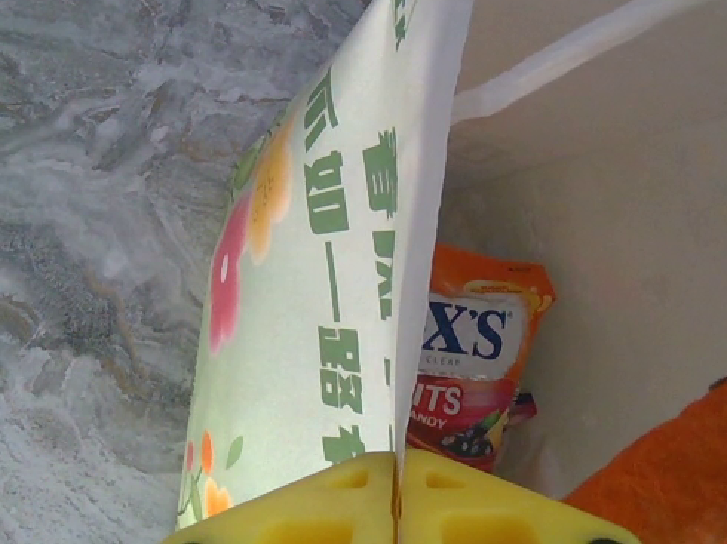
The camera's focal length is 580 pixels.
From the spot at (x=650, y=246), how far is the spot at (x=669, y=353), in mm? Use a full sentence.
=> The real-world distance between the spot at (x=650, y=246) and the spot at (x=669, y=353) is approximately 44 millimeters.
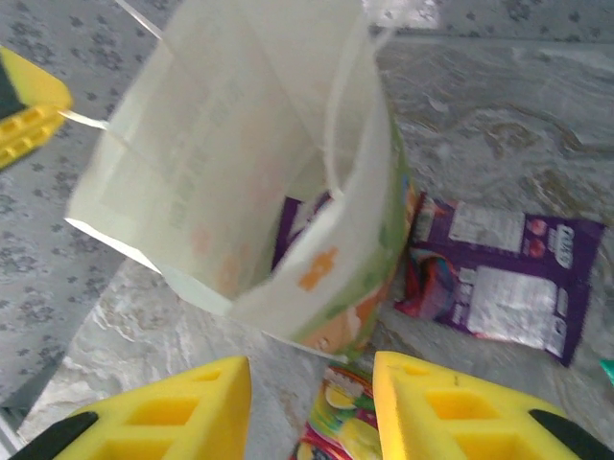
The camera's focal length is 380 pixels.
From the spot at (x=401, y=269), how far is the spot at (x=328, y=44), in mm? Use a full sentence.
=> The real-world distance between the spot at (x=401, y=269) and the spot at (x=328, y=44) is approximately 226 millimeters.
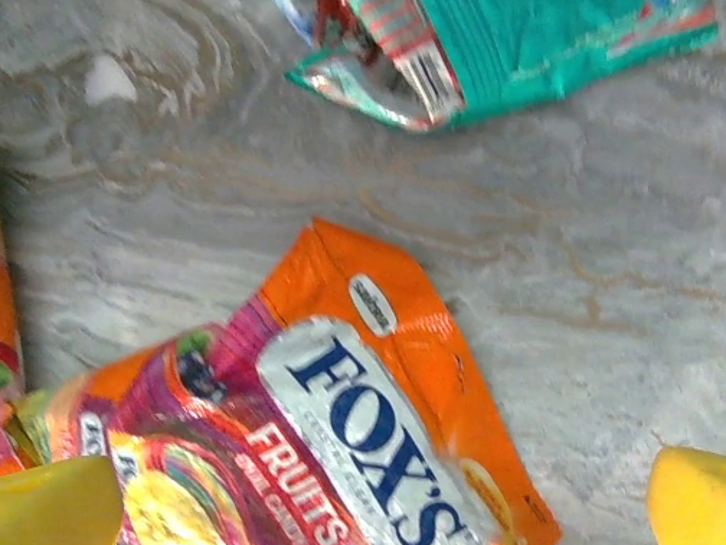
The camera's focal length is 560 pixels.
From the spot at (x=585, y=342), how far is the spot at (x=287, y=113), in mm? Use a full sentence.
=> The real-world distance between the spot at (x=585, y=342) and the spot at (x=287, y=113) is approximately 127 millimeters.
